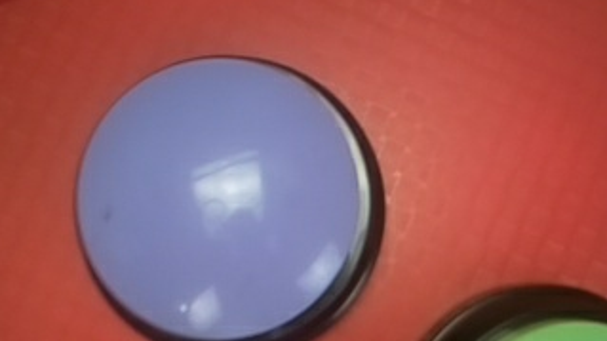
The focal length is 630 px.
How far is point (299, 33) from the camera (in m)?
0.194
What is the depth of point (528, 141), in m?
0.197
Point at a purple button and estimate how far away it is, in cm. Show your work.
Pixel: (233, 191)
Endpoints: (77, 207), (381, 207)
Size in pixels = 381 - 77 = 304 px
True size: about 7.8 cm
Distance from the camera = focal length * true size / size in pixels = 630 * 7.8 / 304 = 16.2 cm
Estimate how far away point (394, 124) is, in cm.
19.5
